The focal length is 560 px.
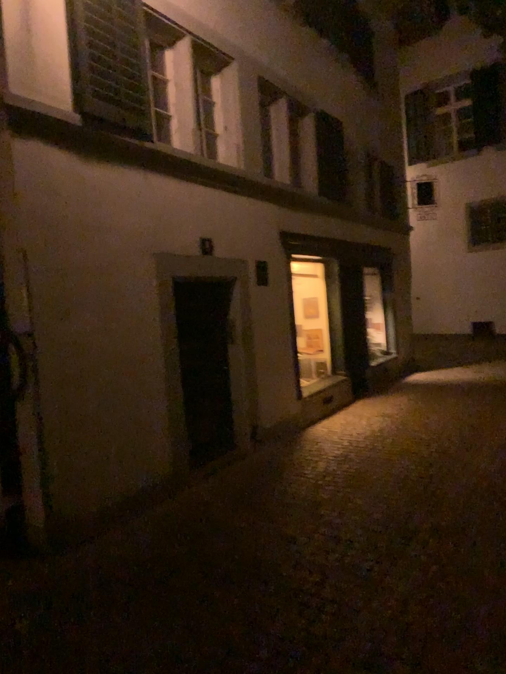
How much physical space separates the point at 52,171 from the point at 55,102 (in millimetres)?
499

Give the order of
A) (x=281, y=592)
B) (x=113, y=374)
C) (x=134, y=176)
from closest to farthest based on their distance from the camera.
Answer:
(x=281, y=592) < (x=113, y=374) < (x=134, y=176)

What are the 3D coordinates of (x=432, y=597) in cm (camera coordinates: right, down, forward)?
(96, 143, 298)

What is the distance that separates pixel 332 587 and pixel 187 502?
5.59 ft

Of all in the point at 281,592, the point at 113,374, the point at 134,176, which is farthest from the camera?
the point at 134,176

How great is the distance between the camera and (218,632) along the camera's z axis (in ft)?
9.02

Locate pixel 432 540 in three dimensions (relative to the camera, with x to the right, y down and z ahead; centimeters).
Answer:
(118, 138, 367)

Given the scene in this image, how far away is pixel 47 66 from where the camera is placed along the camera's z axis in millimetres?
3760

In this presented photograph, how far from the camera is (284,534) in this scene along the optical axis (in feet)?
12.7

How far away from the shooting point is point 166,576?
11.0ft

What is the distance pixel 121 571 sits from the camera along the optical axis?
3.42 m

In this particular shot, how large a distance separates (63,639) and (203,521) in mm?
1530

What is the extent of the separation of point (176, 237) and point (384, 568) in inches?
124

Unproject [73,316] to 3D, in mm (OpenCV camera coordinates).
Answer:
(-1240, -95, 3898)

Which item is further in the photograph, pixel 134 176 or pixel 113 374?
pixel 134 176

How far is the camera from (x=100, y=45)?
13.3 feet

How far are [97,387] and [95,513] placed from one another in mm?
898

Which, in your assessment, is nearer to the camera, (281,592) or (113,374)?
(281,592)

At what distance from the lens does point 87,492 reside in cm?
394

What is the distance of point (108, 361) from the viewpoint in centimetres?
419

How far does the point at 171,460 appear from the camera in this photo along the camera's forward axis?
4879 millimetres

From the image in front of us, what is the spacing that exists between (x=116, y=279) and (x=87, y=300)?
1.18ft
